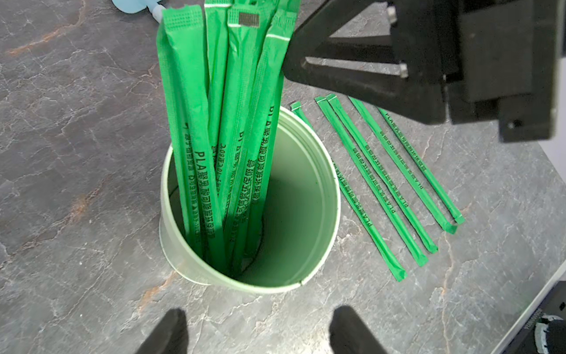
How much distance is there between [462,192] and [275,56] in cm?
41.6

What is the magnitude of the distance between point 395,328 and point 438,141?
259 millimetres

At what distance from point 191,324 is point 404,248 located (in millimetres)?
262

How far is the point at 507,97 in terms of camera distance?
0.107m

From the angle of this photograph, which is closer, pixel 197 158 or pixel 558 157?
pixel 197 158

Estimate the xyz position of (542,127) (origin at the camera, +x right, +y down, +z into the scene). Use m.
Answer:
(0.087, -0.016, 0.109)

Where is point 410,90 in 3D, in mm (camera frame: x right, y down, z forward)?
(49, -32, 119)

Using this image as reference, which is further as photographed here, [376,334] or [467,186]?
[467,186]

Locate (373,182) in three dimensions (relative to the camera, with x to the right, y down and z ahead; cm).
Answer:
(11.4, 0.5, 39.8)

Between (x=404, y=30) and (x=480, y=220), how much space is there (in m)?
0.430

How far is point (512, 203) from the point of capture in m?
0.490

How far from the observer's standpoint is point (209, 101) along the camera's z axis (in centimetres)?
14.5

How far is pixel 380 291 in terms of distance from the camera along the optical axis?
36.0 cm

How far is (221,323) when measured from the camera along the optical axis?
28.5 cm

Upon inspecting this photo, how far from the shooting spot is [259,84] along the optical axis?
146 millimetres

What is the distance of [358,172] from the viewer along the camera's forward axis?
1.290 ft

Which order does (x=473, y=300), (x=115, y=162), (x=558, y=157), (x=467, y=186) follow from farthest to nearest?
(x=558, y=157) > (x=467, y=186) > (x=473, y=300) > (x=115, y=162)

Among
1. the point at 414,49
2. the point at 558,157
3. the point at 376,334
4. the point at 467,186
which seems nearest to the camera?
the point at 414,49

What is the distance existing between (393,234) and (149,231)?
285 millimetres

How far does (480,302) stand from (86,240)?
46.3 cm

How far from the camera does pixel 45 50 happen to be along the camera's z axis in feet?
0.923

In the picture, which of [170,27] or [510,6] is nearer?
[510,6]

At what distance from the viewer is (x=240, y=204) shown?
184mm
